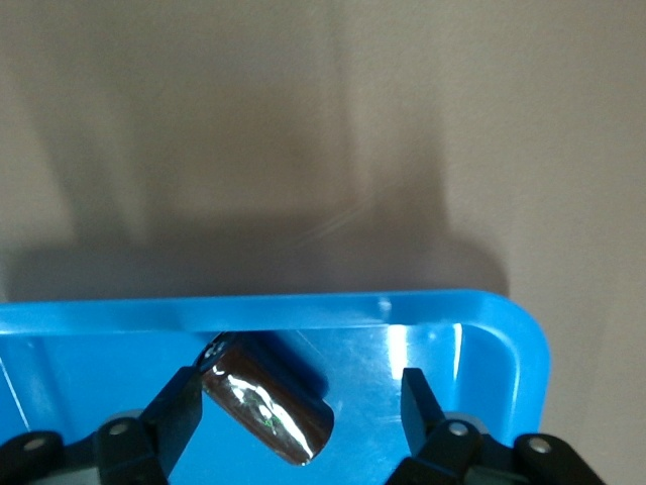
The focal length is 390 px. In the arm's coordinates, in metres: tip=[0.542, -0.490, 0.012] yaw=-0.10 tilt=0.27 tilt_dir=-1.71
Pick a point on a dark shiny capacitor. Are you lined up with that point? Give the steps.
Dark shiny capacitor: pixel (267, 409)
Spot straight below the gripper: (301, 394)
Error right in the image ≈ -0.013 m
Error up in the image ≈ -0.001 m
Image right, in the arm's axes = (cos(yaw), sin(yaw)) = (cos(-0.10), sin(-0.10)) = (0.995, -0.100)
Image up, in the arm's axes = (-sin(yaw), cos(yaw)) = (0.100, 0.995)
Move = error right · image right + error up · image up = -0.013 · (0.995, -0.100) + (-0.001) · (0.100, 0.995) = (-0.013, 0.000) m
New position = tip + move = (0.542, -0.490) + (-0.013, 0.000) = (0.529, -0.490) m
Length of the move = √((-0.013)² + 0.000²) = 0.013 m
Lined up (within 0.02 m)? 0.013 < 0.02, so yes
